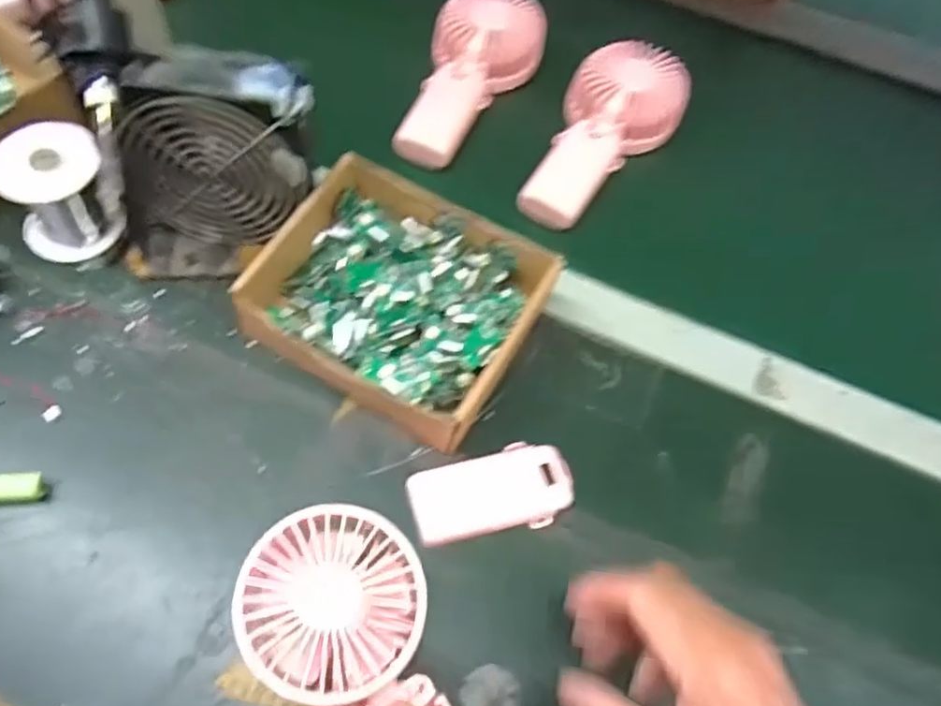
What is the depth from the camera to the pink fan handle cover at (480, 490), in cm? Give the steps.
Opposite edges: (414, 518), (571, 473)
Physical span across the line of sight ≈ 10.0 cm
Span in pixels = √((571 - 414)² + (518 - 473)²) = 163 px
Focal length ≈ 670 px
Distance from the camera = focal length · physical span / span in pixels = 670 · 10.0 / 163 = 41.1 cm
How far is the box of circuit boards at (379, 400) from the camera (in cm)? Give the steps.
Opposite edges: (267, 243), (505, 375)
Physical span across the line of sight ≈ 17.8 cm
Span in pixels = √((505 - 267)² + (375 - 243)²) = 272 px
Distance from the camera = focal length · physical span / span in pixels = 670 · 17.8 / 272 = 43.8 cm
